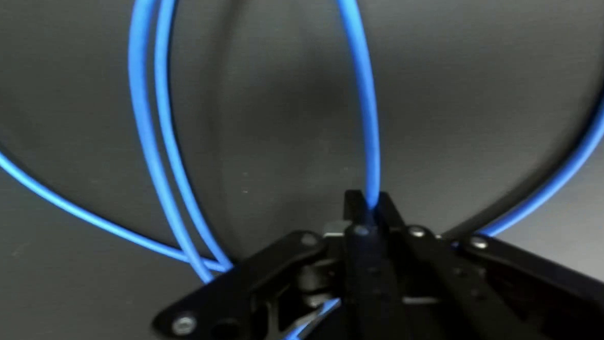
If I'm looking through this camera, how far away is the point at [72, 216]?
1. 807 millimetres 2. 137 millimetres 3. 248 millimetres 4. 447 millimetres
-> 3
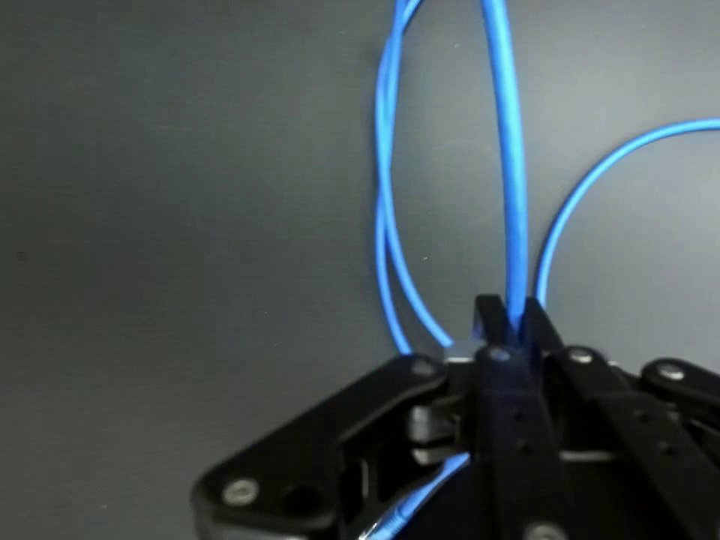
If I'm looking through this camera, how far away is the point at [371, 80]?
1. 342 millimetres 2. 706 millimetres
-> 1
